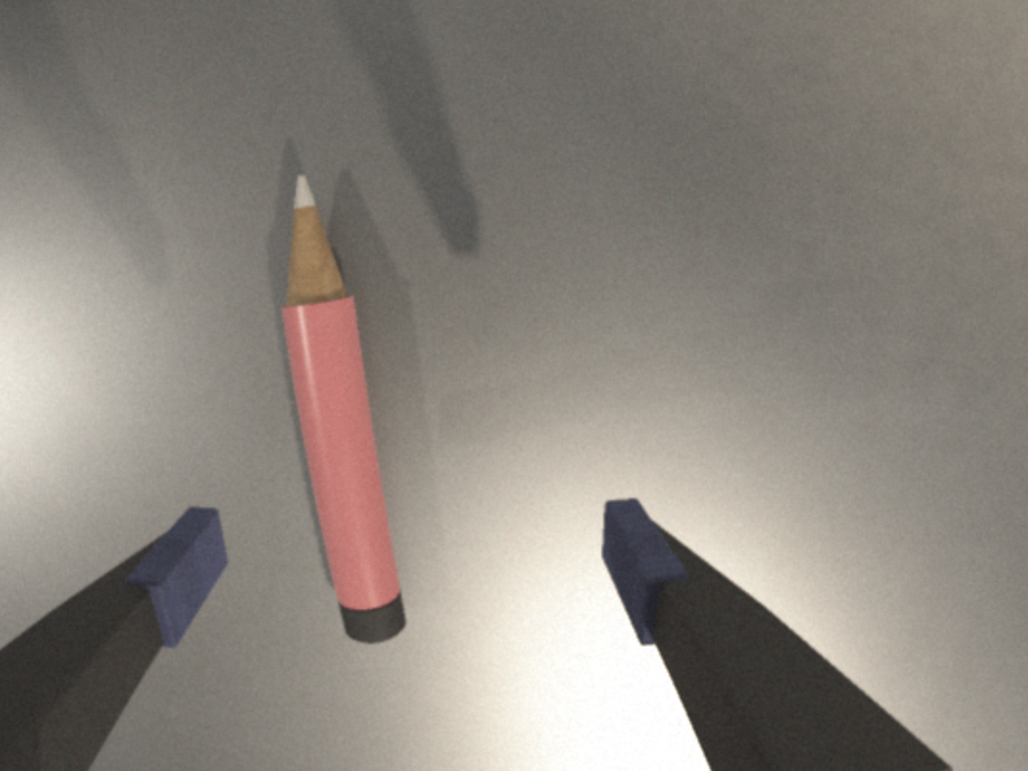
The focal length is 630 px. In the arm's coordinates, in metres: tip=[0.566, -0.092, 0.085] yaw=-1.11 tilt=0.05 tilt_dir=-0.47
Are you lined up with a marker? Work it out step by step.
Marker: pixel (339, 431)
Going straight down, the gripper lands at: (413, 455)
Offset right in the image ≈ -0.017 m
Offset up in the image ≈ 0.012 m
Image right, in the arm's axes = (cos(yaw), sin(yaw)) = (cos(-1.11), sin(-1.11)) = (0.445, -0.896)
Image up, in the arm's axes = (-sin(yaw), cos(yaw)) = (0.896, 0.445)
Move = offset right * image right + offset up * image up = -0.017 * (0.445, -0.896) + 0.012 * (0.896, 0.445) = (0.003, 0.021) m
Target = tip + move = (0.566, -0.092) + (0.003, 0.021) = (0.569, -0.071) m
Length of the move = sqrt(0.003^2 + 0.021^2) = 0.021 m
Lined up (within 0.02 m)? 0.021 >= 0.02, so no
